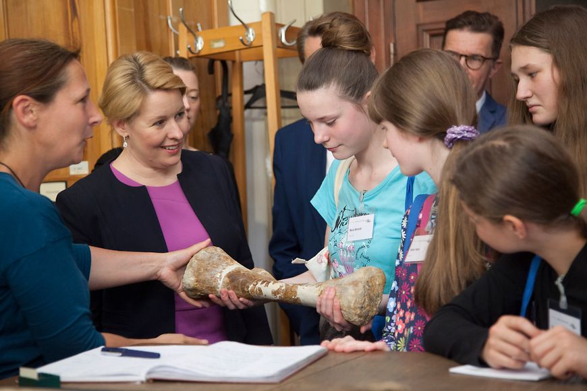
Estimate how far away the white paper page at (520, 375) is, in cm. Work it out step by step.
Edge pixels: (449, 371), (548, 371)
Physical size ~ 17.7 cm
Size in pixels = 548 - 449 = 99 px
Focal length ~ 730 px
Depth = focal length * physical size / size in pixels = 730 * 17.7 / 99 = 130.5 cm
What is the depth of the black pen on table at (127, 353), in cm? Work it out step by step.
Edge pixels: (101, 350), (160, 355)
Physical size ~ 12.1 cm
Size in pixels = sqrt((160 - 101)**2 + (355 - 350)**2) = 59 px
Depth = focal length * physical size / size in pixels = 730 * 12.1 / 59 = 149.7 cm
